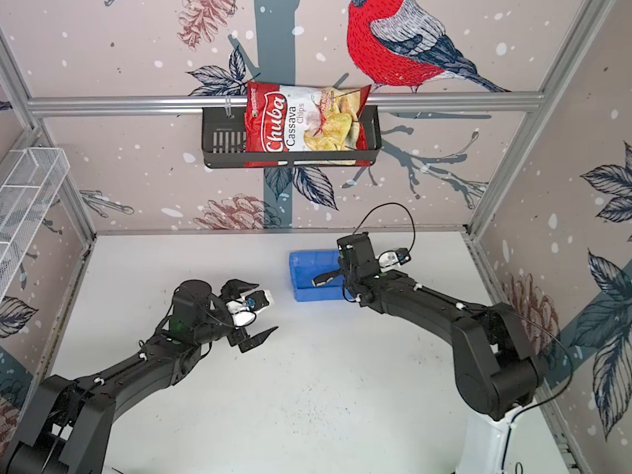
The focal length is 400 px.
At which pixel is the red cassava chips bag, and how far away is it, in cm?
(281, 117), 89.1 cm
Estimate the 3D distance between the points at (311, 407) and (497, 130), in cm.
83.5
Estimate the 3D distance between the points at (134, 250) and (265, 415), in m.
0.632
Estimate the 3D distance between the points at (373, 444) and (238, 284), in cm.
43.8
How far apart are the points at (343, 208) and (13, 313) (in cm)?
91.3
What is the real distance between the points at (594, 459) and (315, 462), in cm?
58.1
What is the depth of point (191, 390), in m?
0.930
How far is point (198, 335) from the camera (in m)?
0.720
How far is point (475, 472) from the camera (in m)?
0.625
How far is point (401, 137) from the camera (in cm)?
104.3
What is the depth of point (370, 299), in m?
0.736
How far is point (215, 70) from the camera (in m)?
0.918
